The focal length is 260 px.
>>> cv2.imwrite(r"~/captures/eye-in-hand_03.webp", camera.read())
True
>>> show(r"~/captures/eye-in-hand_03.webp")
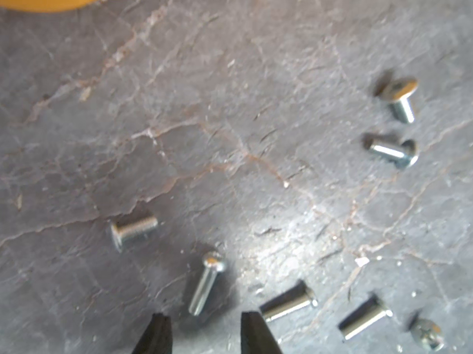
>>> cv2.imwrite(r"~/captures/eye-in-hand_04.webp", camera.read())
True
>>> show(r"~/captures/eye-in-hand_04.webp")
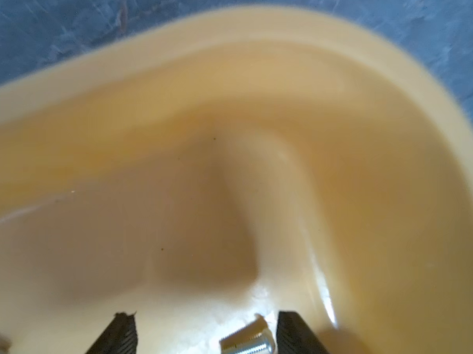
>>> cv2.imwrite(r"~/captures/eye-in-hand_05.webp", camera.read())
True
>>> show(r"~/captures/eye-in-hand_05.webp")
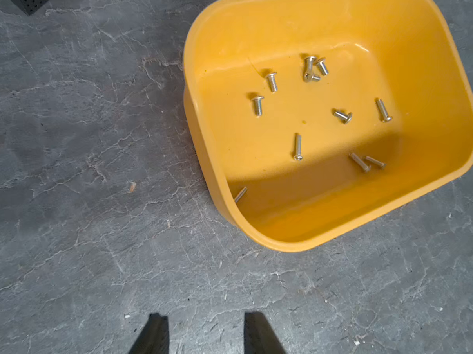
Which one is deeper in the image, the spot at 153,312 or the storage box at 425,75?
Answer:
storage box at 425,75
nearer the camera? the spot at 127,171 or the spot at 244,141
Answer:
spot at 127,171
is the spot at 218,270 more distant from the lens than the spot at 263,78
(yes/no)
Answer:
No
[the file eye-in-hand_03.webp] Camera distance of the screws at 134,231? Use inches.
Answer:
3.5
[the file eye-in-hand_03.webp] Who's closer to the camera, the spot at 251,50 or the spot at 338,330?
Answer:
spot at 251,50
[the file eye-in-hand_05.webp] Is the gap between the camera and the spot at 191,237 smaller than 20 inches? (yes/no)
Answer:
Yes
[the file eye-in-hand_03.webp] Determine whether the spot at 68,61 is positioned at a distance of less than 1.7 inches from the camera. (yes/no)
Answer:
No
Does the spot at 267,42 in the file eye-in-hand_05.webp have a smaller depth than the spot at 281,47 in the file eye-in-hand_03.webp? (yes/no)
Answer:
No
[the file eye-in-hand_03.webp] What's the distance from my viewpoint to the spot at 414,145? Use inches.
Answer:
4.2
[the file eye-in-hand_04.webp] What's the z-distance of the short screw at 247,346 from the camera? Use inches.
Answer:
4.7
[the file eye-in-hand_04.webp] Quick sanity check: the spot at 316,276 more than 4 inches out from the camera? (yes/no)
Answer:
Yes
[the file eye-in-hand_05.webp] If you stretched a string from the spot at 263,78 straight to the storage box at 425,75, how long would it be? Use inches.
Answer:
6.2
